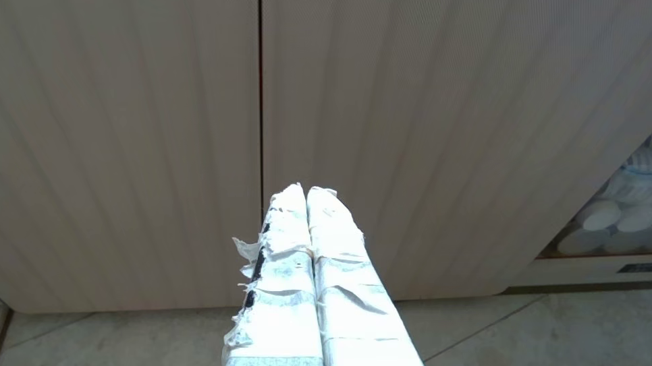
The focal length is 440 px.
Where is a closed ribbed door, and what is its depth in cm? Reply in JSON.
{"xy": [375, 116], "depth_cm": 42.8}
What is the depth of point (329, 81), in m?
0.39
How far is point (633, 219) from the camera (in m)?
0.71
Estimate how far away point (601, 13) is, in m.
0.35
